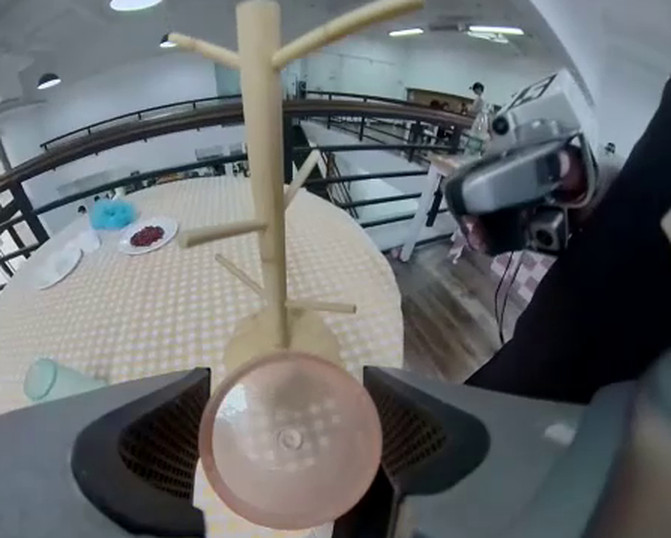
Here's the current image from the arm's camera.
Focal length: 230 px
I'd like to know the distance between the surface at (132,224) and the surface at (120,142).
Close to 51cm.
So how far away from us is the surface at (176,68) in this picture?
About 348cm.
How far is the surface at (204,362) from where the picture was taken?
27cm or so.
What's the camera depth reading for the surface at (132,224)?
It's roughly 47cm from the lens.
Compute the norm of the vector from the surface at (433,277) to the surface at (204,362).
Roughly 164cm in a straight line.
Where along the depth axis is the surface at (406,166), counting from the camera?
Approximately 345cm.
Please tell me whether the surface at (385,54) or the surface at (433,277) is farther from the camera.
That would be the surface at (385,54).
